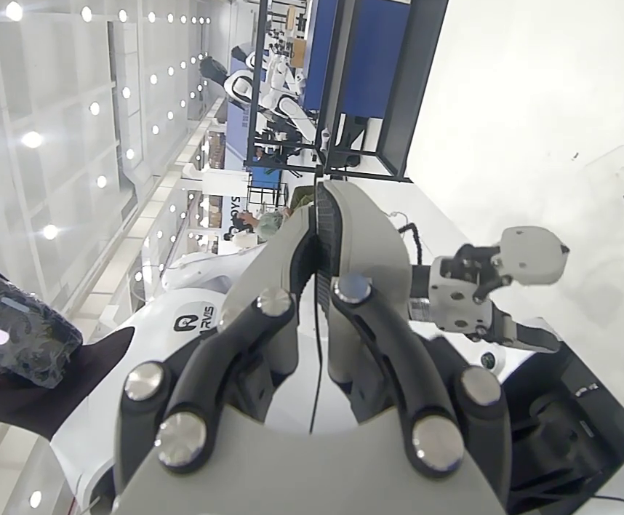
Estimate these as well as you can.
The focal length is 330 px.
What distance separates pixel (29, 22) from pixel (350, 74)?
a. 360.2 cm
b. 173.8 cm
a
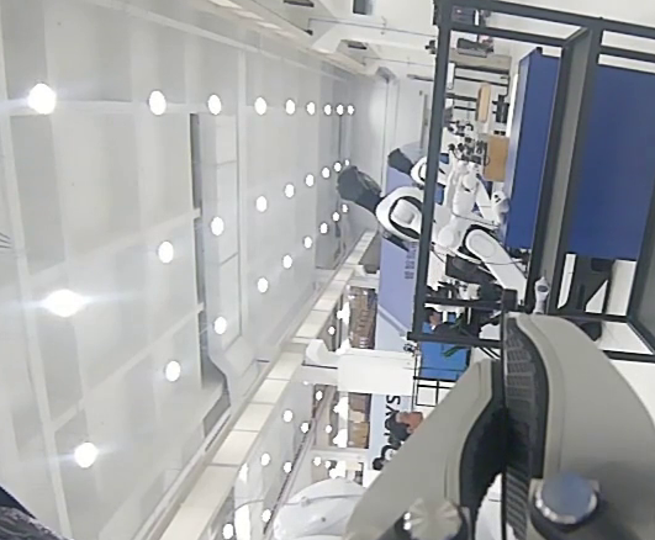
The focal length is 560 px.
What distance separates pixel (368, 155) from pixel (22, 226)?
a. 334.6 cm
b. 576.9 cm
a
